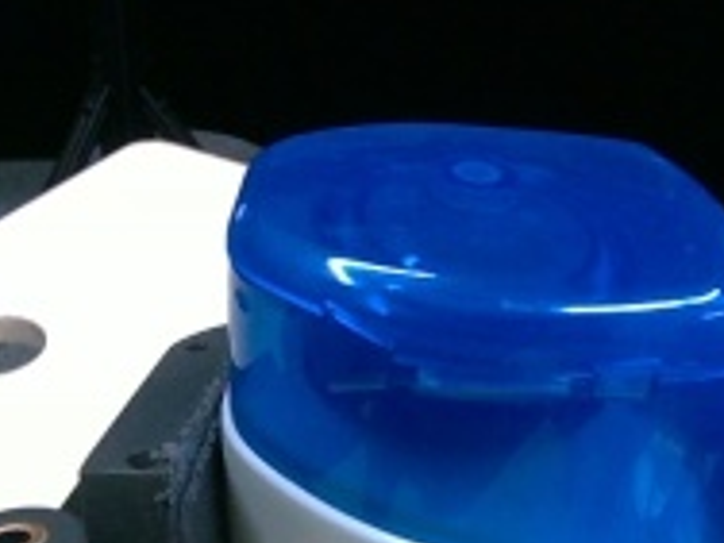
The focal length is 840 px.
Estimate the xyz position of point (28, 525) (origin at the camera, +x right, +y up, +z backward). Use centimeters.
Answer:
(-2.7, -2.1, -6.9)

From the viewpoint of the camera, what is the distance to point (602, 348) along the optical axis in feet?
0.21

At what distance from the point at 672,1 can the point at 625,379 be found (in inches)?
39.26

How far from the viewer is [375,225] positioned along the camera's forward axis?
7.5cm

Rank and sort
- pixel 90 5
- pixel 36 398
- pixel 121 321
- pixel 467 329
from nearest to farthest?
pixel 467 329 < pixel 36 398 < pixel 121 321 < pixel 90 5

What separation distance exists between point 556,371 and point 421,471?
0.01 m

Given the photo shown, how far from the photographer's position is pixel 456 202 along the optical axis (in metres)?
0.08

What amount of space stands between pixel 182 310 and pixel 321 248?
1.375 ft

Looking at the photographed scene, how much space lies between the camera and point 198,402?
8.2 cm

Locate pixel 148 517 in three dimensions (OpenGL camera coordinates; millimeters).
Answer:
(-18, -21, -70)

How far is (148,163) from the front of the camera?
614 mm

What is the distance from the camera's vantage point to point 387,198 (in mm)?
80

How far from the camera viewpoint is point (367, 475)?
0.227 feet

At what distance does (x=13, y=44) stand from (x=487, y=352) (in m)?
1.64

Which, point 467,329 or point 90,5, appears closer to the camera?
point 467,329

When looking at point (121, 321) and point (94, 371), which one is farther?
point (121, 321)

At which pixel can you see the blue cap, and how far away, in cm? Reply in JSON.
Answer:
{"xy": [502, 344], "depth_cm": 6.4}

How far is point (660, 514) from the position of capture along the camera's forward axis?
0.07 meters
